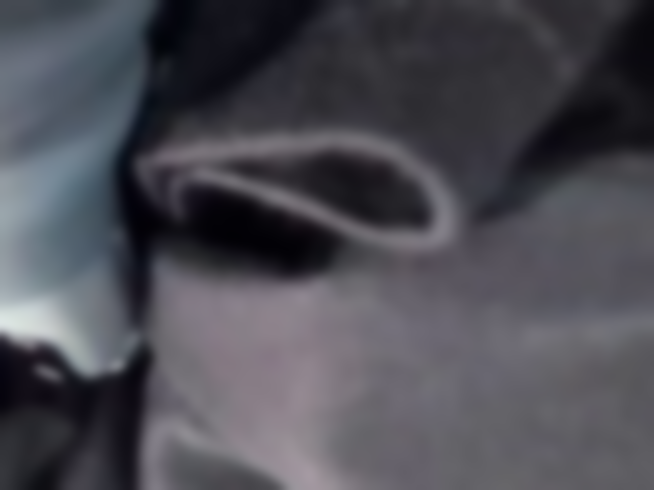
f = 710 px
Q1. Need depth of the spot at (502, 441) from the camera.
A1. 86 mm

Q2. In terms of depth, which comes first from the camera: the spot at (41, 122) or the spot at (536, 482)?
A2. The spot at (41, 122)

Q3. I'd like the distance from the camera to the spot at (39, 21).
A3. 61 mm

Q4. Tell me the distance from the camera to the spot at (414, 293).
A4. 68 mm

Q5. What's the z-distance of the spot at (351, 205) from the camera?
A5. 71 mm

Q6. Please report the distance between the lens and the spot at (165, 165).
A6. 74 mm

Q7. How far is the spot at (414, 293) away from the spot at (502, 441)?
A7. 29 mm

